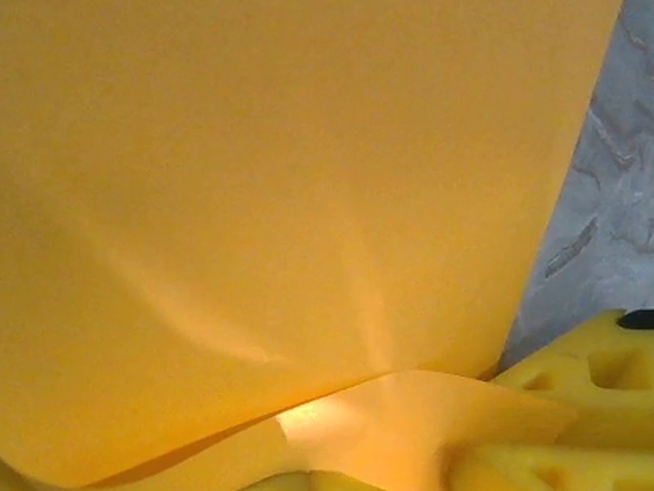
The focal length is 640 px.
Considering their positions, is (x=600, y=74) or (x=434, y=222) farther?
(x=600, y=74)

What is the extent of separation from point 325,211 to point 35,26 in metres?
0.040

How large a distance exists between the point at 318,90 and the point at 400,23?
16 millimetres

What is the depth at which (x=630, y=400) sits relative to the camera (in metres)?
0.111

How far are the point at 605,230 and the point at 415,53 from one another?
3.64 inches

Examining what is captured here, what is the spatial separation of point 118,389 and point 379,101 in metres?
0.047

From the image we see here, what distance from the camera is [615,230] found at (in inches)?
6.35

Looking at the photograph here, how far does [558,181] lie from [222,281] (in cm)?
8.2

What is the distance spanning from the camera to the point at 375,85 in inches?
3.21

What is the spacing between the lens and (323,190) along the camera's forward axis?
0.079 m

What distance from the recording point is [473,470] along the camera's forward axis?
0.107 m

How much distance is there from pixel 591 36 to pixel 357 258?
0.070 meters

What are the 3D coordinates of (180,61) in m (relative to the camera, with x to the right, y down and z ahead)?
(-0.014, -0.017, 0.060)

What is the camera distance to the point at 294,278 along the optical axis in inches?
3.13

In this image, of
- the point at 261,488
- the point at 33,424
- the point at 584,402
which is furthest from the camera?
the point at 584,402

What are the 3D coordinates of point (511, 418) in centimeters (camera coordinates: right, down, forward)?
(3.3, 3.1, 11.4)

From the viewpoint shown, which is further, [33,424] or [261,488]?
[261,488]

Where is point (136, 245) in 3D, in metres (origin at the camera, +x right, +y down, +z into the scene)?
(-0.019, 0.000, 0.062)

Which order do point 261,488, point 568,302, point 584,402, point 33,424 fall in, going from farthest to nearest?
point 568,302 > point 584,402 > point 261,488 > point 33,424

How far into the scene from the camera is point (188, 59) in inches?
2.40

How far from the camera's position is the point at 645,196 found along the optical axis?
17.1 cm

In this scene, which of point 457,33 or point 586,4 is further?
point 586,4

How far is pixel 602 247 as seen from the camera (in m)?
0.157
